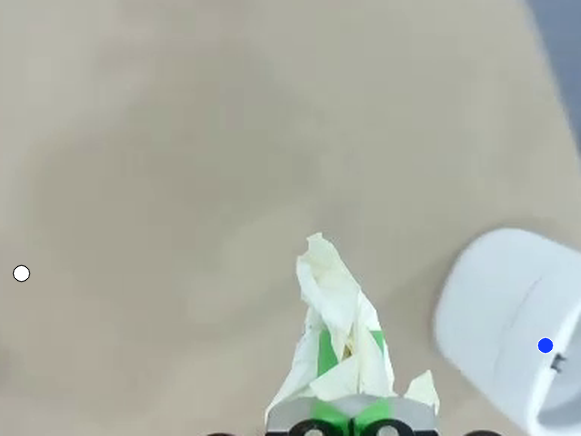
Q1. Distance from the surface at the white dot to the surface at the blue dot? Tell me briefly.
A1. Straight line: 0.349 m.

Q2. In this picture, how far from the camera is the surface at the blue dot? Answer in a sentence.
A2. It's roughly 0.311 m from the lens.

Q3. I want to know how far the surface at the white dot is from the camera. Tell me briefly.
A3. Roughly 0.348 m.

